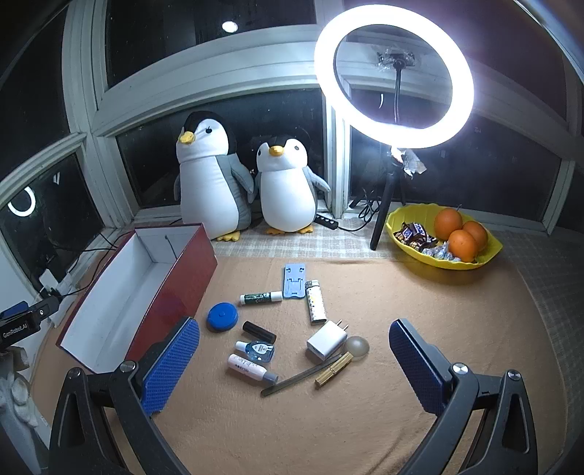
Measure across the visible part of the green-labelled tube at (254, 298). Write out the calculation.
Actual size ≈ 7.0 cm
Endpoints: (240, 300), (282, 295)
Apparent size = √((282 - 240)² + (300 - 295)²) = 42 px
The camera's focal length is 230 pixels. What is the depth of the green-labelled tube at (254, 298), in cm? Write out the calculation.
Depth = focal length · actual size / apparent size = 230 · 7.0 / 42 = 38.3 cm
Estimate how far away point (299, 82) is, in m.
0.362
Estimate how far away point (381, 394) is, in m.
0.237
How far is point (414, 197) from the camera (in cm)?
54.4
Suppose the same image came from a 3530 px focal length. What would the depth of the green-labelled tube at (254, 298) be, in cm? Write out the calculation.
Depth = focal length · actual size / apparent size = 3530 · 7.0 / 42 = 588.3 cm
